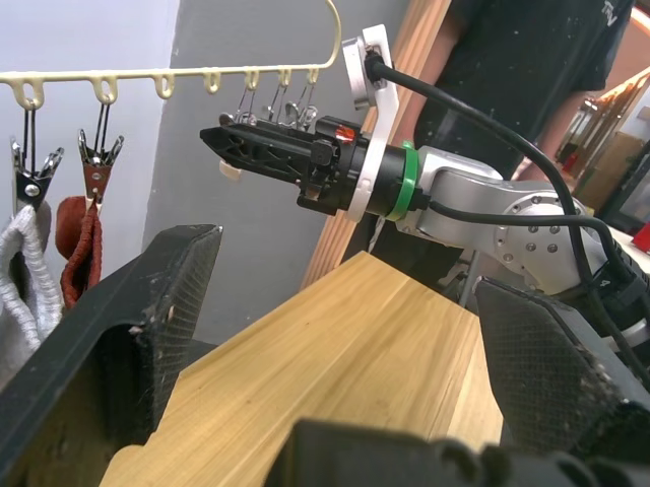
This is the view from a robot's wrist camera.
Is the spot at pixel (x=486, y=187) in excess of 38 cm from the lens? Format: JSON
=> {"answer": false}
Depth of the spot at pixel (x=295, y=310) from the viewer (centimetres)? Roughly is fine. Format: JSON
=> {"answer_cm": 53}
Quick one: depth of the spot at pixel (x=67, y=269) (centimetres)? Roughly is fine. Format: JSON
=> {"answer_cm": 22}
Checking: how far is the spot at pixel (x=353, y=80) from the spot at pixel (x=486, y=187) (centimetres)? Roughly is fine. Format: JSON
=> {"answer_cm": 10}
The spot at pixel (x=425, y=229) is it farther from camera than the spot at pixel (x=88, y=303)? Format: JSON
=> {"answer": true}
